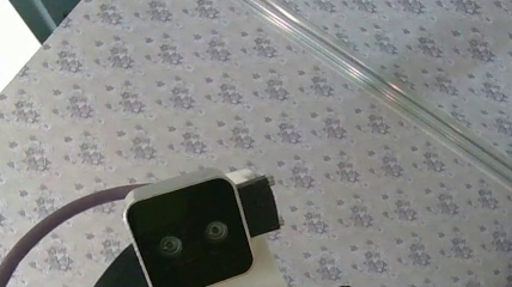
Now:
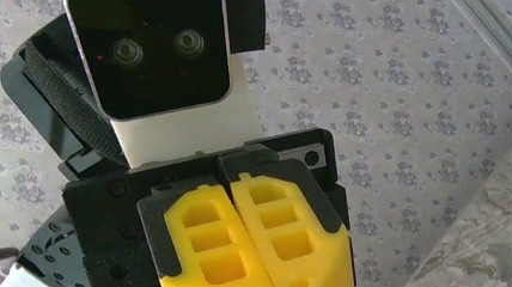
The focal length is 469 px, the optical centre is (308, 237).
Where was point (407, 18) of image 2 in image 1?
[405, 164]
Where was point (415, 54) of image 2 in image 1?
[419, 192]
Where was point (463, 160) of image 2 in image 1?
[487, 279]
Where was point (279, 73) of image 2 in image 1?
[298, 228]
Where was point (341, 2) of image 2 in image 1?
[344, 161]
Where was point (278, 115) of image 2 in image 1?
[302, 265]
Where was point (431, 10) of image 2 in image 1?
[425, 153]
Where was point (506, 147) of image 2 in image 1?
out of view
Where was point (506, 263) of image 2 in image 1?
out of view
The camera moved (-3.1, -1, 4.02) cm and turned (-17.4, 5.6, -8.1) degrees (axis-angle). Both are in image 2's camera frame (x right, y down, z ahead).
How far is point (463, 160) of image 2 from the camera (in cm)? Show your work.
In image 1: (487, 279)
Lens distortion: small
With the camera's turn undone = (487, 279) rotated by (17.4, -5.6, 8.1) degrees = (440, 158)
Disparity in x = 440 - 463 = -23 px
Pixels from centre = 440 - 308 = 132 px
Depth = (focal length * move right - pixels from centre * move ahead) / disparity = (469 * (-3.1) - 132 * 4.02) / (-23) = (-1453.9 - 530.64) / (-23) = -1984.54 / (-23) = 86.3 cm
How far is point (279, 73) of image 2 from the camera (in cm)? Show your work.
In image 1: (298, 228)
Lens distortion: small
With the camera's turn undone = (298, 228) rotated by (17.4, -5.6, 8.1) degrees = (262, 75)
Disparity in x = 262 - 279 = -17 px
Pixels from centre = 262 - 308 = -46 px
Depth = (focal length * move right - pixels from centre * move ahead) / disparity = (469 * (-3.1) - (-46) * 4.02) / (-17) = (-1453.9 - (-184.92)) / (-17) = -1268.98 / (-17) = 74.6 cm
